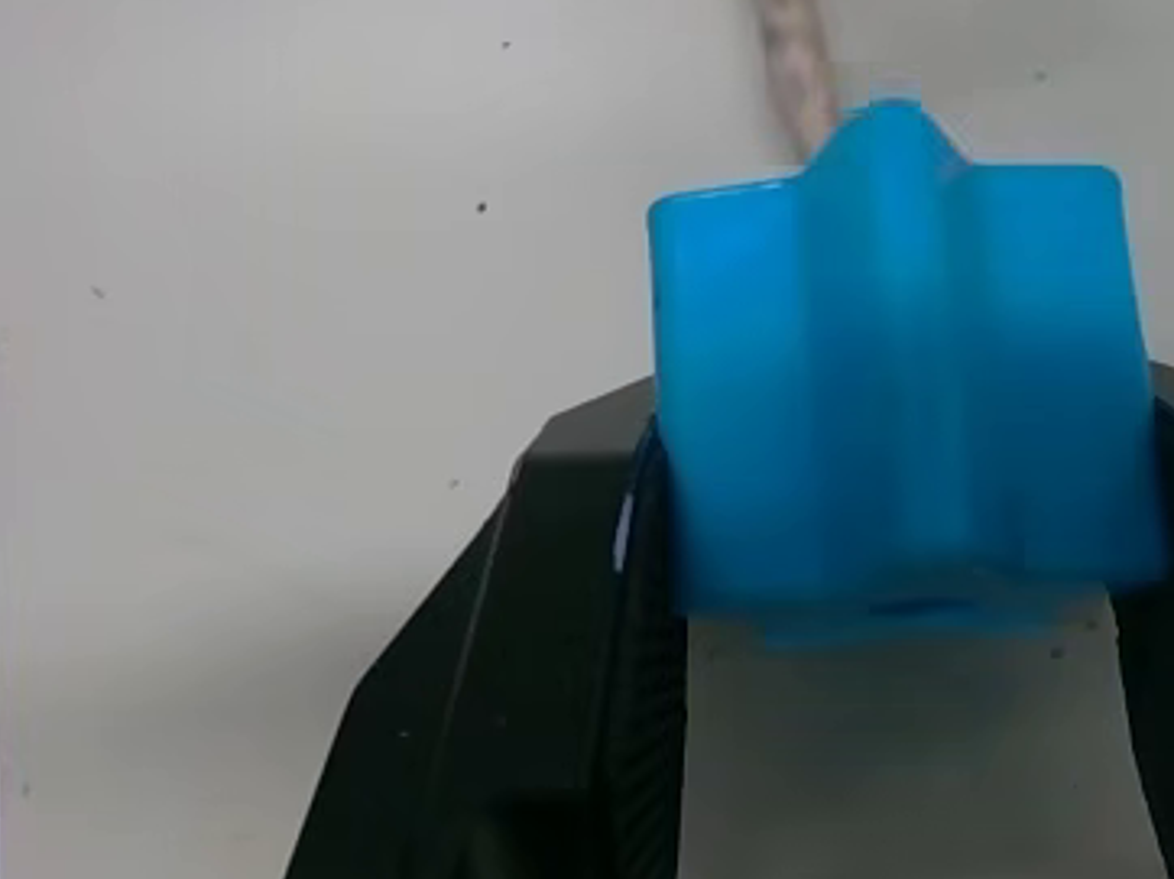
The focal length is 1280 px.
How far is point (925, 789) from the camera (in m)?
0.09
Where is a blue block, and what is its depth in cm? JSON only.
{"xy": [906, 400], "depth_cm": 7.3}
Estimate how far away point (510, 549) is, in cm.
7.0
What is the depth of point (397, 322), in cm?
10.4
